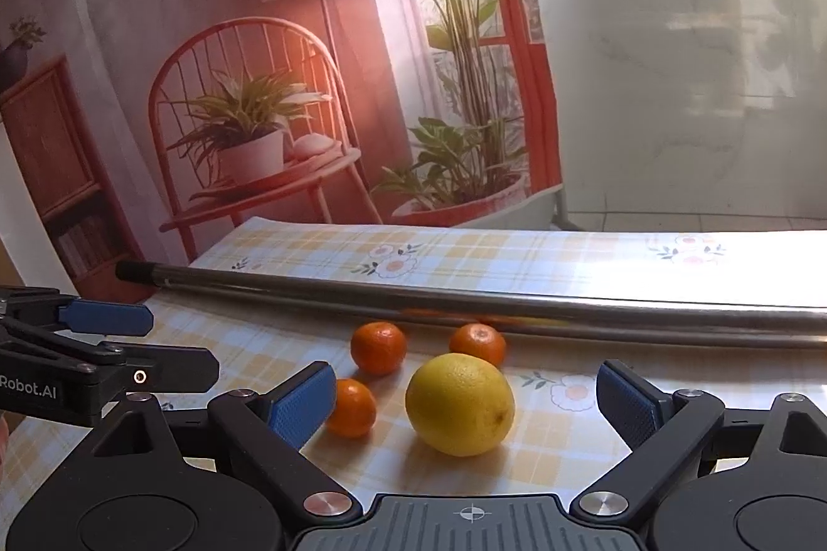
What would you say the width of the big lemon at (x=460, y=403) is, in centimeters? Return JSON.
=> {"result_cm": 5.9}
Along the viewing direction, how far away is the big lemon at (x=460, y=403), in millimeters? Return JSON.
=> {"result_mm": 221}
